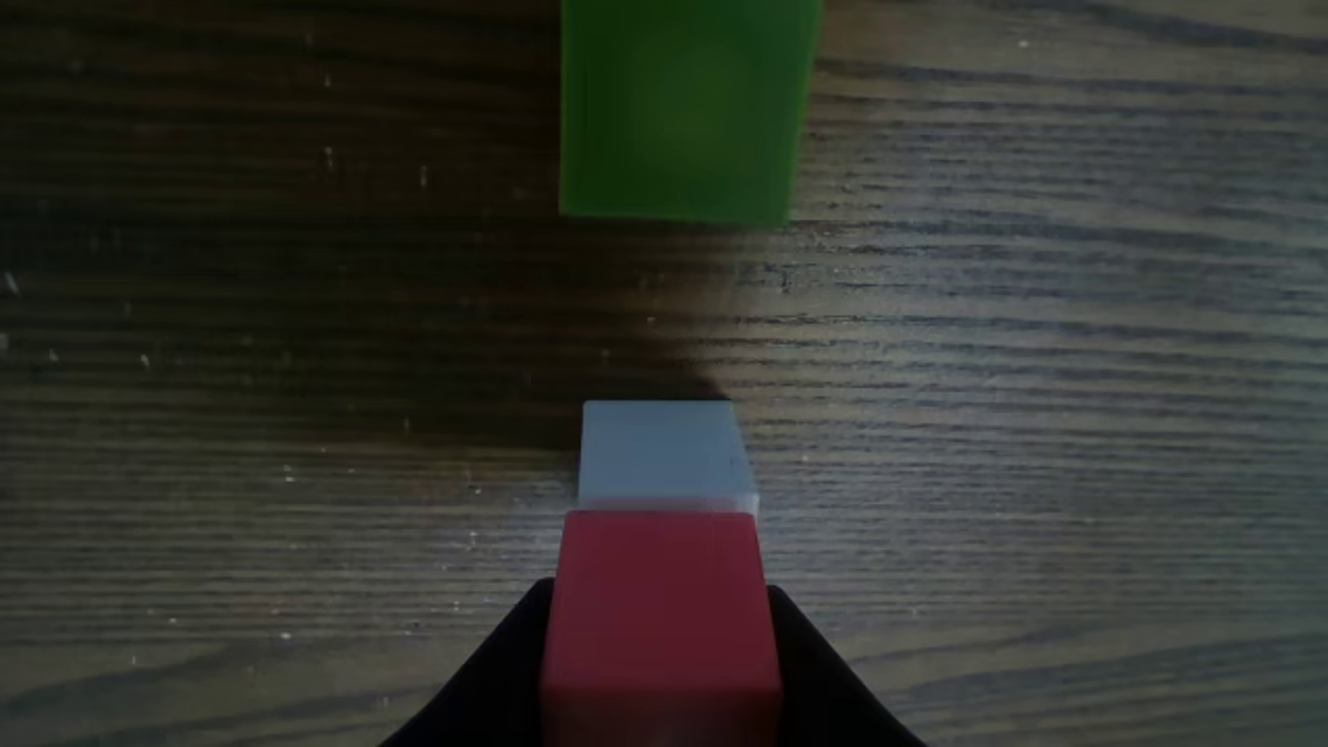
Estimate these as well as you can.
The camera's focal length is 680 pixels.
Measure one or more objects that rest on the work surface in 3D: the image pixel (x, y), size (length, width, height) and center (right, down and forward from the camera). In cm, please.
1. white block: [635, 455], [2.4, 0.4, 2.7], [0.0, 1.1, 10.5] cm

